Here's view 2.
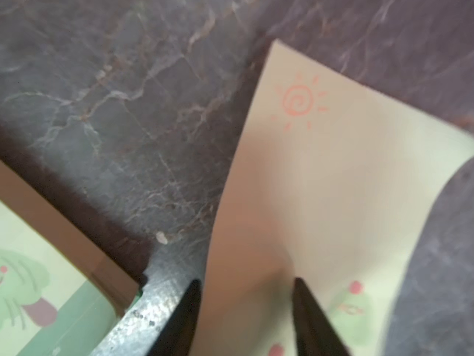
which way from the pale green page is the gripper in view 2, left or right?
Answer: left
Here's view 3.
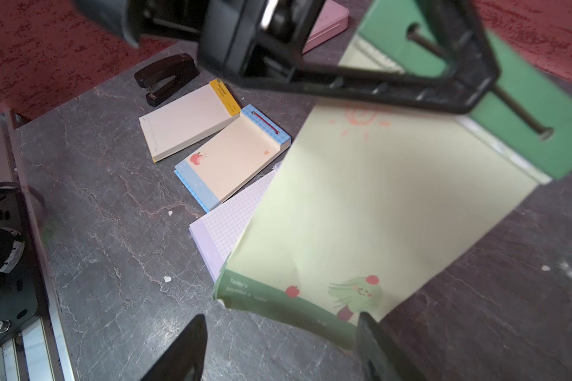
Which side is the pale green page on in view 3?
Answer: right
